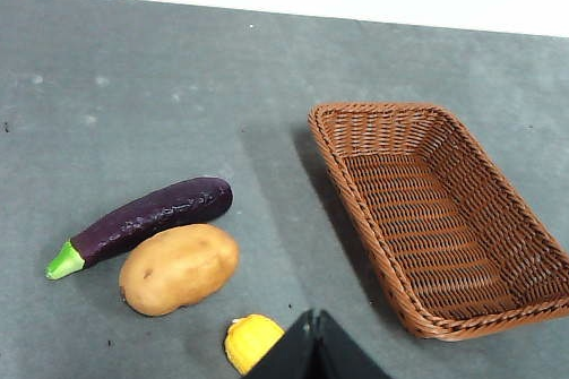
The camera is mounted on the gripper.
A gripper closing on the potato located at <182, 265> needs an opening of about 6.0 cm.
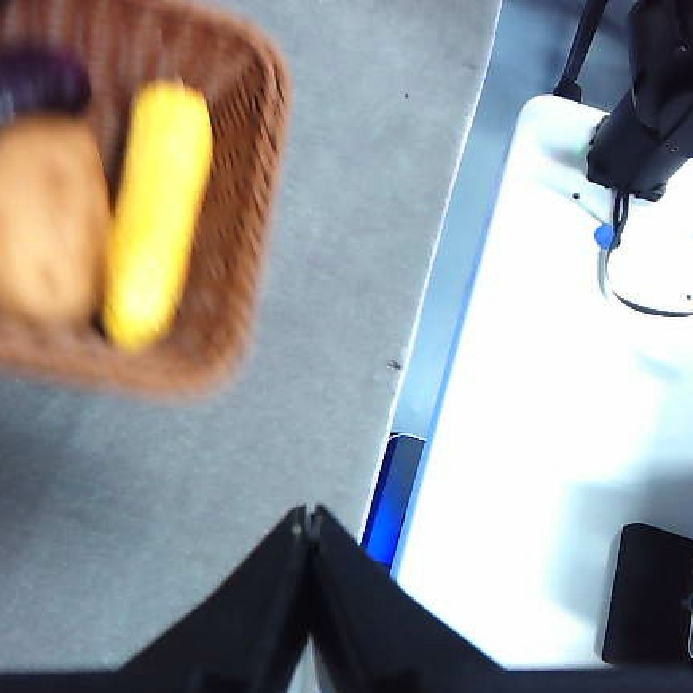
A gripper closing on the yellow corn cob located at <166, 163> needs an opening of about 3.9 cm.
